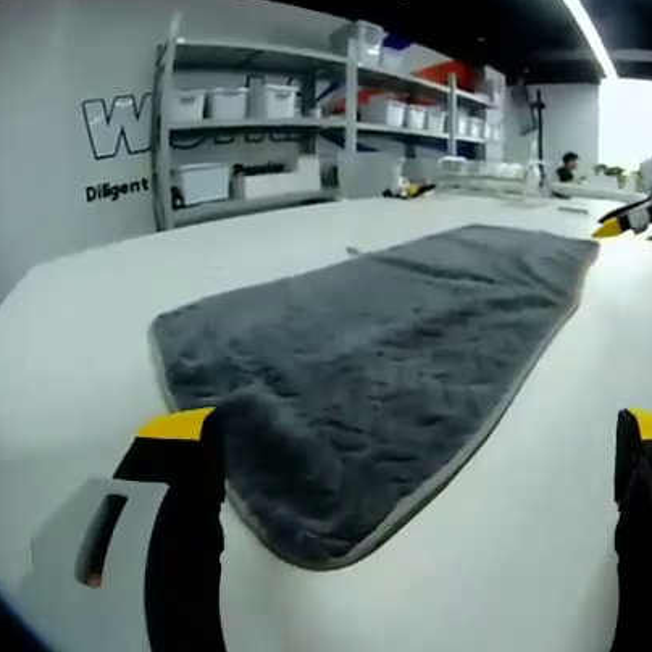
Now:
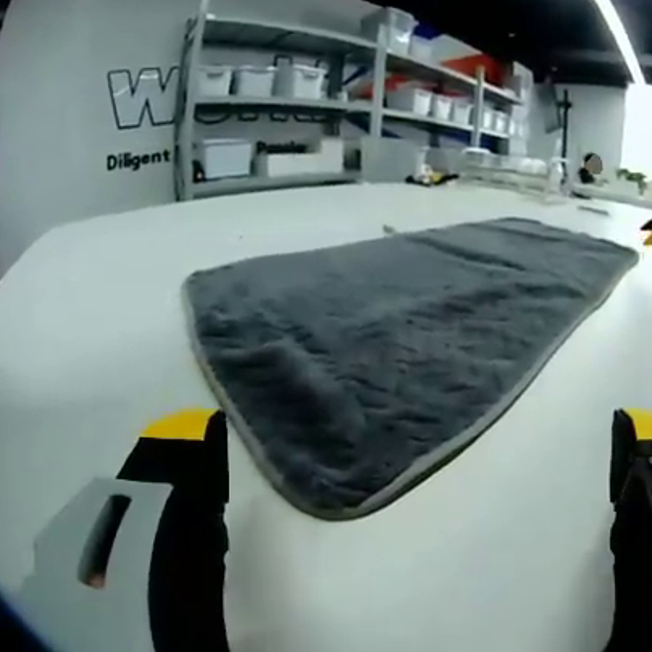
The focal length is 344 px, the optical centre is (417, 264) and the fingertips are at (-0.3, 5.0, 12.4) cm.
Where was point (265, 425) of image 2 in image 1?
[243, 480]
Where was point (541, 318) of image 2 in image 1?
[515, 334]
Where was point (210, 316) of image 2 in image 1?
[179, 364]
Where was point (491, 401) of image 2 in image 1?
[470, 430]
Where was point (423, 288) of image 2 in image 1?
[392, 312]
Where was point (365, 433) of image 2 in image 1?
[344, 479]
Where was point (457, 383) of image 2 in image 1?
[433, 414]
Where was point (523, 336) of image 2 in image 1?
[497, 356]
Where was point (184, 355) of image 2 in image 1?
[159, 403]
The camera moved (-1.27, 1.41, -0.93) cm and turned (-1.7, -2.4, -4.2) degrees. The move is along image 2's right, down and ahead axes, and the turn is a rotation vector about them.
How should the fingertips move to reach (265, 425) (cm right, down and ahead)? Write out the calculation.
In image 1: (243, 480)
Lens distortion: too large to triangulate
Depth ~ 15.2 cm
Right of the camera ~ -7.9 cm
Down from the camera ~ 8.4 cm
From the fingertips = (right, down, depth) - fingertips = (-7.9, 8.4, 15.2) - (-0.3, 5.0, 12.4) = (-7.6, 3.4, 2.8) cm
Between the fingers? no
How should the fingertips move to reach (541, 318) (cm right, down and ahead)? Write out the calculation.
In image 1: (515, 334)
Lens distortion: too large to triangulate
Depth ~ 29.6 cm
Right of the camera ~ 11.3 cm
Down from the camera ~ 4.9 cm
From the fingertips = (right, down, depth) - fingertips = (11.3, 4.9, 29.6) - (-0.3, 5.0, 12.4) = (11.6, -0.1, 17.2) cm
Between the fingers? no
